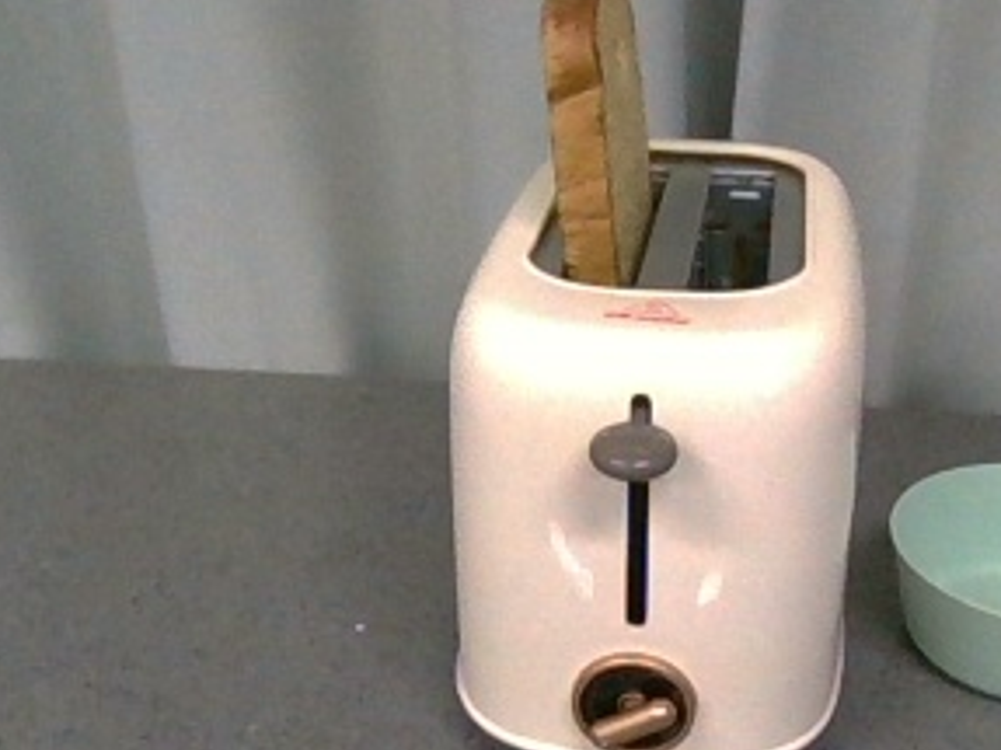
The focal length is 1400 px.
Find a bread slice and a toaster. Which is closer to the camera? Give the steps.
Bread slice: pixel (591, 64), depth: about 42.6 cm
Toaster: pixel (653, 434), depth: about 38.2 cm
Compare the depths: 38.2 < 42.6
Closer to the camera: toaster
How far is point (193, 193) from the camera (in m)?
0.702
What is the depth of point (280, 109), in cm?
67.5
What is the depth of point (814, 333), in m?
0.399
